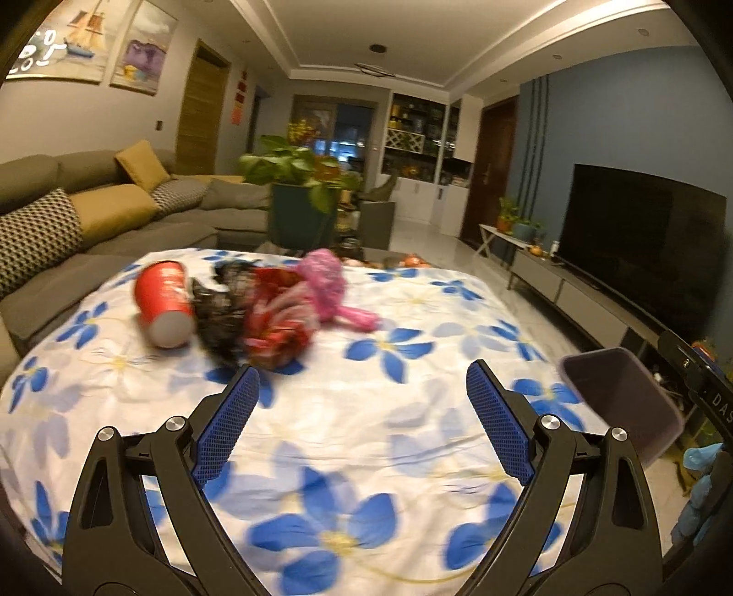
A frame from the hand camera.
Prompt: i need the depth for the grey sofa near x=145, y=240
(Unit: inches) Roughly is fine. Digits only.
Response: 39

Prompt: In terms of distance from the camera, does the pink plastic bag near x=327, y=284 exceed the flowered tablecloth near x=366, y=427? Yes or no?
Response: yes

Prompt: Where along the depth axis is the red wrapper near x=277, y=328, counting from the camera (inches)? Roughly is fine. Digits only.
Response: 10

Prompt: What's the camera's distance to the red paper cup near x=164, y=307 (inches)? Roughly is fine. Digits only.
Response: 9

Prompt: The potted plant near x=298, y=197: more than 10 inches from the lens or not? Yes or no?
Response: yes

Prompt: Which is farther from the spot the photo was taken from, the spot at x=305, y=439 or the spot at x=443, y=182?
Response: spot at x=443, y=182

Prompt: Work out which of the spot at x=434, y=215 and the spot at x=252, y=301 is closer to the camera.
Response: spot at x=252, y=301

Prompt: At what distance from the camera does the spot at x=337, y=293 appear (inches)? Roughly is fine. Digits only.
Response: 14

